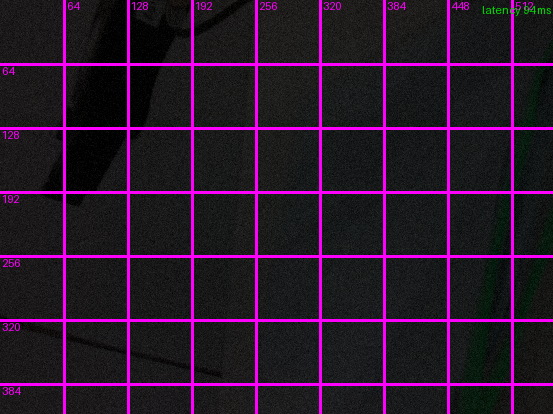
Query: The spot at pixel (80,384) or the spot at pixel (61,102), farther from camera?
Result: The spot at pixel (61,102).
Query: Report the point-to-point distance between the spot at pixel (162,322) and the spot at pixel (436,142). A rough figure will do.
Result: 232 millimeters.
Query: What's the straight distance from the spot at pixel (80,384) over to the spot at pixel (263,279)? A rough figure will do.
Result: 140 millimeters.
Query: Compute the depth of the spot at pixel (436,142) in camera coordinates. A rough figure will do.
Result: 279 millimeters.
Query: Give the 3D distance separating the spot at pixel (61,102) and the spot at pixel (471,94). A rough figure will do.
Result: 292 millimeters.
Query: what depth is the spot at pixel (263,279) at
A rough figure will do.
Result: 390 millimeters.
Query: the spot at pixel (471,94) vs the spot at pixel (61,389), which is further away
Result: The spot at pixel (61,389).
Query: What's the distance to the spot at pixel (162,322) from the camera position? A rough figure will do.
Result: 388 millimeters.
